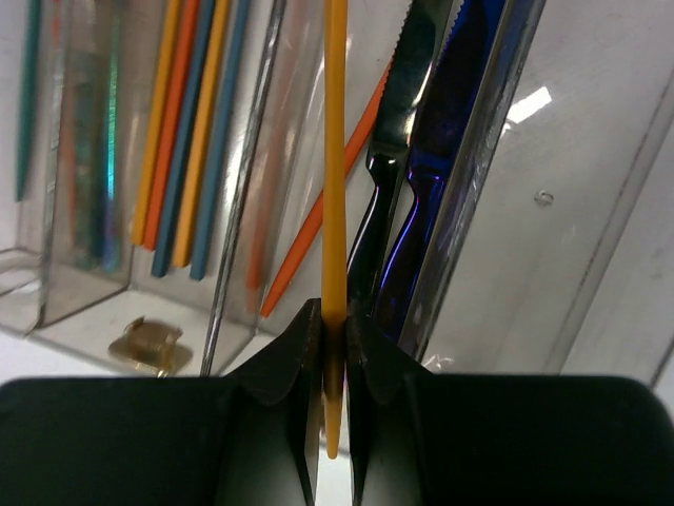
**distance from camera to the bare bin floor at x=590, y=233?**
From the lens, the bare bin floor at x=590, y=233 is about 185 mm away.

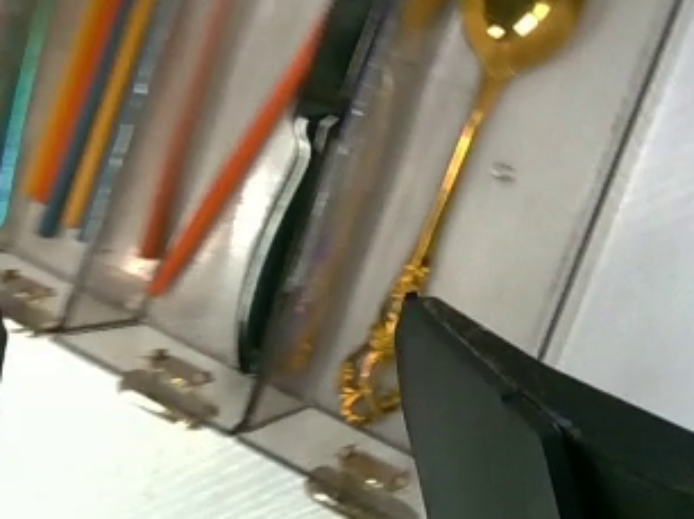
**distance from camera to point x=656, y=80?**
From the lens, point x=656, y=80 is about 316 mm away.

